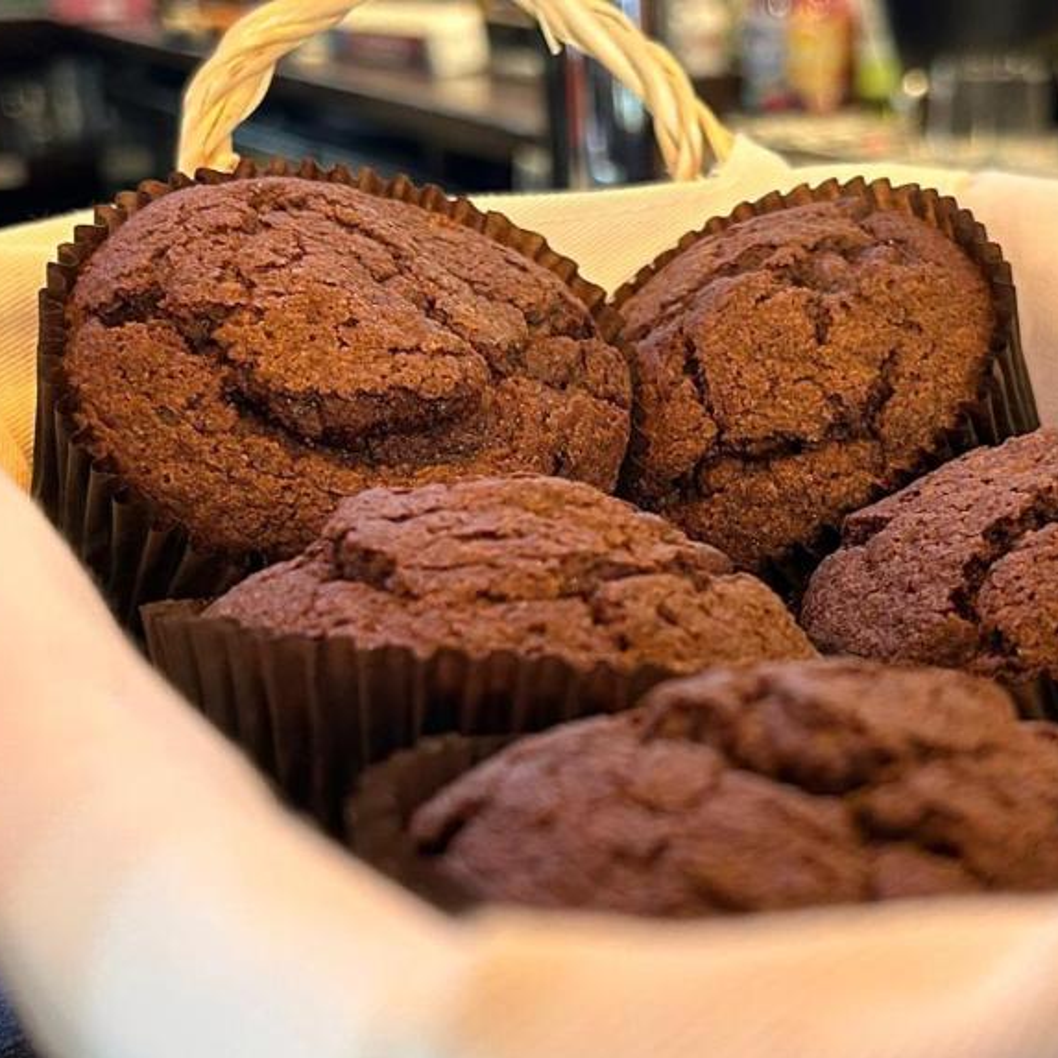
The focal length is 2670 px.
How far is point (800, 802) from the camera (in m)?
0.24
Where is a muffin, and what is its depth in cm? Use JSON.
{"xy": [759, 802], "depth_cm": 24.4}
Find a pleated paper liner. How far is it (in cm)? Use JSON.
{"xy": [93, 477], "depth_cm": 32.4}
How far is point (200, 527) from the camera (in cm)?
32.4
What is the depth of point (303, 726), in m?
0.27
